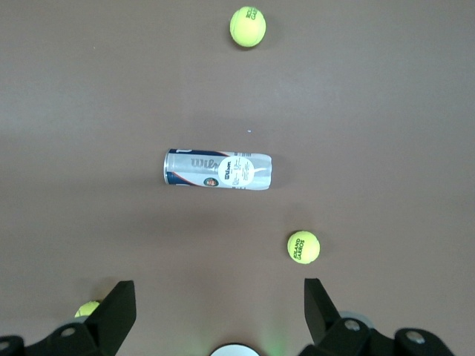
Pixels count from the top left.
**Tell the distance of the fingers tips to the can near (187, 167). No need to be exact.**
415 millimetres.

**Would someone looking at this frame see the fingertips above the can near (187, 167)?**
No.

